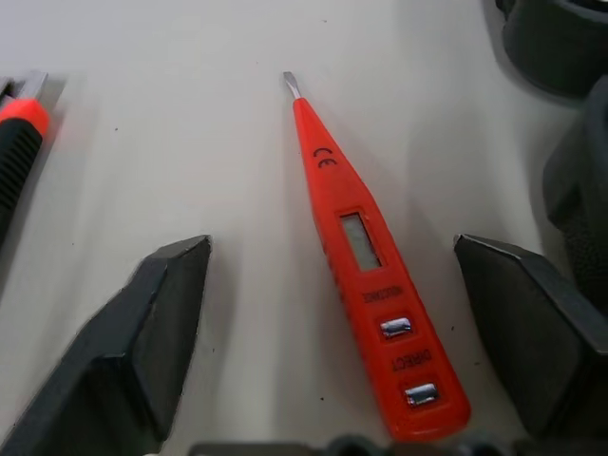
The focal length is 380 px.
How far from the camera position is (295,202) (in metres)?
0.11

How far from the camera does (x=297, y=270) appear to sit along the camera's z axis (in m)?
0.10

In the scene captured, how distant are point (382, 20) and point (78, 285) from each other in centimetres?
14.2

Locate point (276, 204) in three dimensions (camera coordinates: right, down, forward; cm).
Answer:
(-0.7, -0.7, 11.0)

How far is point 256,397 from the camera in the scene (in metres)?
0.09

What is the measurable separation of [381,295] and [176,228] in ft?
0.20

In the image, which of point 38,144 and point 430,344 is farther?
point 38,144

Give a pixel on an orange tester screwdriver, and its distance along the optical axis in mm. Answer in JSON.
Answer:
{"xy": [366, 275], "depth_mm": 87}

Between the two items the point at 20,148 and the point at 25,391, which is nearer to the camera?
the point at 25,391

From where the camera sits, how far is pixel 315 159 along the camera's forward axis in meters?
0.11

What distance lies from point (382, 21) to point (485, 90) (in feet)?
0.17

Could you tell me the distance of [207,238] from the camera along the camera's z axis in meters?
0.10

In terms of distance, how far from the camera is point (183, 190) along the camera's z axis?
11.5 centimetres

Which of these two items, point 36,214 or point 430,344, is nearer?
point 430,344

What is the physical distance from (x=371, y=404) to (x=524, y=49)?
0.12 m

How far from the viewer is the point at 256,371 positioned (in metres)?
0.09

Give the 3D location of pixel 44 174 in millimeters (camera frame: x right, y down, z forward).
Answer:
(-85, -18, 122)

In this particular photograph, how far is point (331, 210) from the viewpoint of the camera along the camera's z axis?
0.10m
